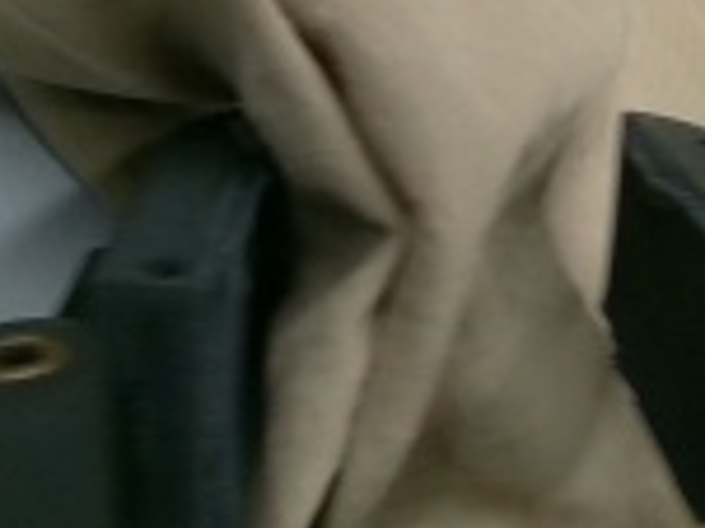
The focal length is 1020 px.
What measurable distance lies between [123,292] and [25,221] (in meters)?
0.031

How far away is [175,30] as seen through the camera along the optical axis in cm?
9.3

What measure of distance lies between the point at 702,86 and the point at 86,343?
0.123 metres

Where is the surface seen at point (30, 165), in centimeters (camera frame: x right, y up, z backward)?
(-3.1, 1.0, -9.9)

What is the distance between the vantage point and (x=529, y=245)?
117mm

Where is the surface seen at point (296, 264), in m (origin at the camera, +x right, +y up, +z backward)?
(-0.005, 0.000, -0.093)

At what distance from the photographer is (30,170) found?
0.325 ft

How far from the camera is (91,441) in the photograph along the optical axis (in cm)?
6.3

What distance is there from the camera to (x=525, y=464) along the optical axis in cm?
10.5

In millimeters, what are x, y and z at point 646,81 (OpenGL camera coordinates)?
(47, 29, -158)

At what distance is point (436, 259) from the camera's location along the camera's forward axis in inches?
3.85

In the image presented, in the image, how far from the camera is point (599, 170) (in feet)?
0.421

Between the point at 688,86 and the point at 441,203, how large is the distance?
8.2cm

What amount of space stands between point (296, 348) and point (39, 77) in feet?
0.121

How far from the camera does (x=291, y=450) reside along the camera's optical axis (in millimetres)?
89

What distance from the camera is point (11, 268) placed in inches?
4.20
